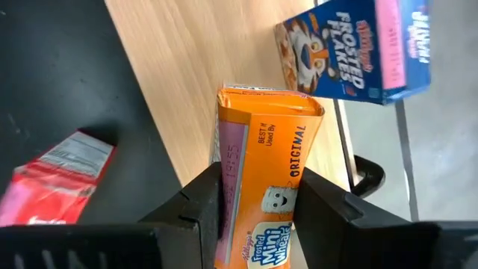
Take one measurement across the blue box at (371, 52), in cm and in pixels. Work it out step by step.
Physical span ≈ 12.7 cm
Edges: (279, 52), (429, 52)
Apparent span = 429 − 279 = 150 px
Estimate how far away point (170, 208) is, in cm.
6.6
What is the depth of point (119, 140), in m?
0.261
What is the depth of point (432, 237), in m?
0.036
